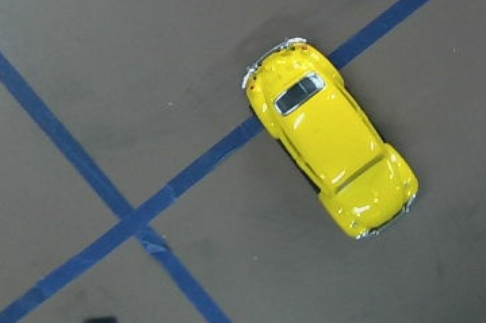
Does the car at (363, 181) surpass 20 mm in width? -> Yep
how far away is the car at (363, 181) from the camera in this shot
In mm, please. Just the number. -> 313
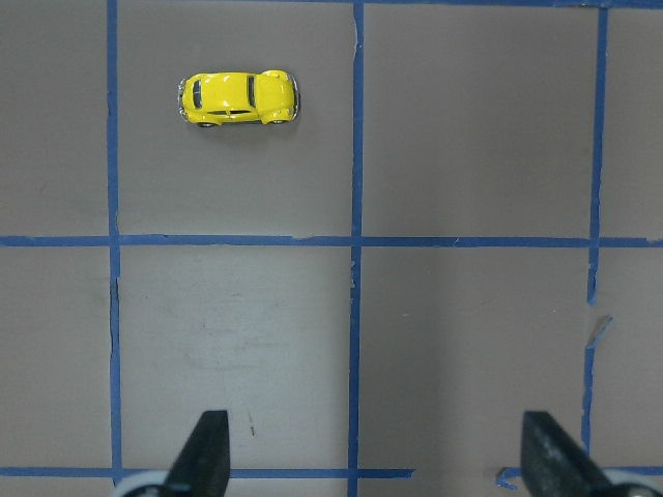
how far away is the car at (212, 98) from the camera in this shot
In mm, please. Just the number. -> 439
